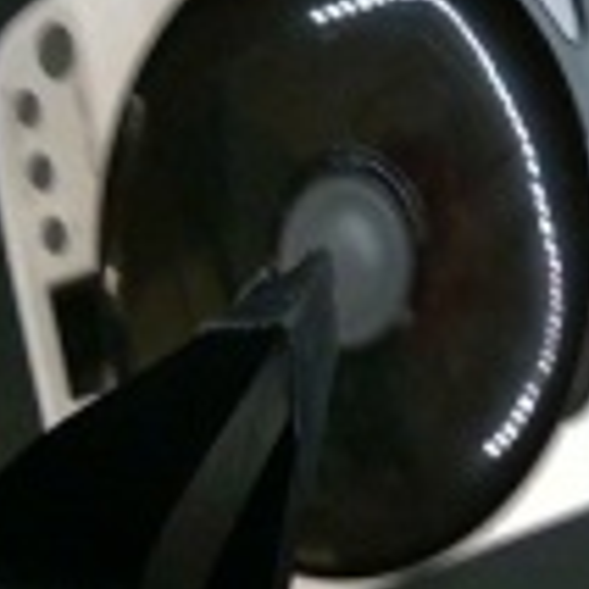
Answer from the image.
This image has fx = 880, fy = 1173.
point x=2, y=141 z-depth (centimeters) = 31.4
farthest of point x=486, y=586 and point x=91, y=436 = point x=486, y=586
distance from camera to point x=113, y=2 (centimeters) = 30.4
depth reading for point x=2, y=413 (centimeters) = 32.6
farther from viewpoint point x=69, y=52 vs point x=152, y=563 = point x=69, y=52
